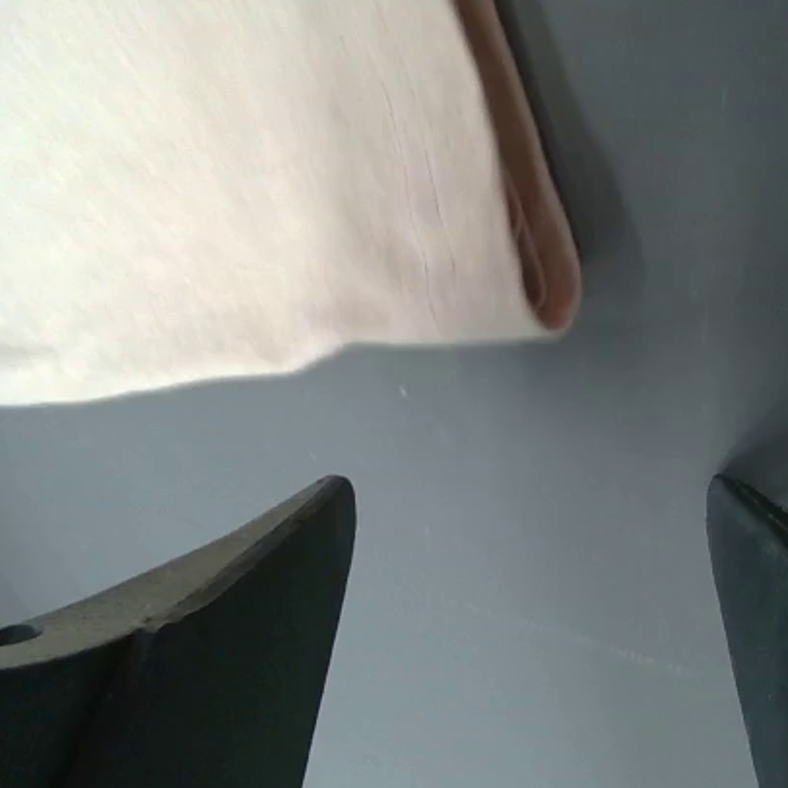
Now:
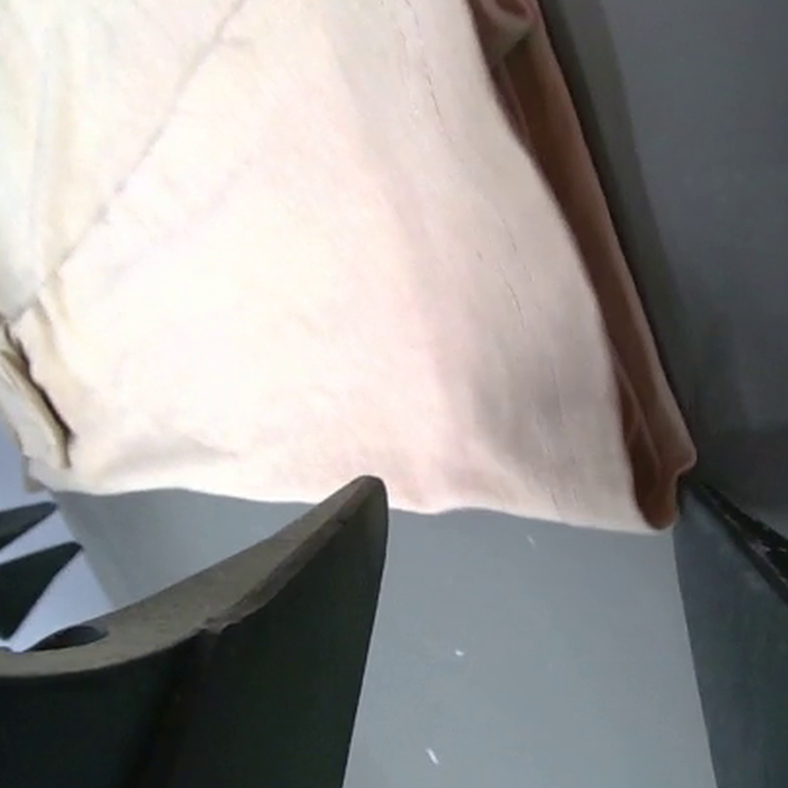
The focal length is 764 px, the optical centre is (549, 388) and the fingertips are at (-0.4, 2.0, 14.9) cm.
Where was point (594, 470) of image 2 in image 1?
[478, 269]
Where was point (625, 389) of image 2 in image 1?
[508, 183]
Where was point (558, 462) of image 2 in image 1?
[436, 270]
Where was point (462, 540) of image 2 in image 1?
[326, 402]
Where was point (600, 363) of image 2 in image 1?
[482, 148]
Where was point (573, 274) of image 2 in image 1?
[451, 45]
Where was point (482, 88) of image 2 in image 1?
out of view
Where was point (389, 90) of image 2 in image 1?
out of view
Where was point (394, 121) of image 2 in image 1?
out of view
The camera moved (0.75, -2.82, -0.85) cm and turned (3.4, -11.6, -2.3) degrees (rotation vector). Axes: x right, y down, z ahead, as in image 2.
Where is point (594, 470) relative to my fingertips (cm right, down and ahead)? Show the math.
In image 1: (478, 269)
Lens distortion: small
Without the rotation = (478, 269) rotated by (-3.4, 11.6, 2.3) degrees = (637, 315)
Disparity in y = 315 − 470 = -155 px
Pixels from centre = 315 − 388 = -73 px
Depth = (focal length × move down − pixels from centre × move ahead) / disparity = (764 × (-2.82) − (-73) × (-0.85)) / (-155) = (-2154.48 − 62.05) / (-155) = -2216.53 / (-155) = 14.3 cm
Right of the camera = (x − centre x) × depth / focal length = (594 − 549) × 14.3 / 764 = 0.8 cm
Down from the camera = (y − centre y) × depth / focal length = (470 − 388) × 14.3 / 764 = 1.5 cm
From the fingertips = (right, down, depth) − fingertips = (0.8, 1.5, 14.3) − (-0.4, 2.0, 14.9) = (1.2, -0.5, -0.6) cm
Between the fingers? yes
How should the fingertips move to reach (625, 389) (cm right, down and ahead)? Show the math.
In image 1: (508, 183)
Lens distortion: small
Without the rotation = (508, 183) rotated by (-3.4, 11.6, 2.3) degrees = (670, 231)
Disparity in y = 231 − 389 = -158 px
Pixels from centre = 231 − 388 = -157 px
Depth = (focal length × move down − pixels from centre × move ahead) / disparity = (764 × (-2.82) − (-157) × (-0.85)) / (-158) = (-2154.48 − 133.45) / (-158) = -2287.93 / (-158) = 14.5 cm
Right of the camera = (x − centre x) × depth / focal length = (625 − 549) × 14.5 / 764 = 1.4 cm
Down from the camera = (y − centre y) × depth / focal length = (389 − 388) × 14.5 / 764 = 0.0 cm
From the fingertips = (right, down, depth) − fingertips = (1.4, 0.0, 14.5) − (-0.4, 2.0, 14.9) = (1.8, -2.0, -0.4) cm
Between the fingers? maybe
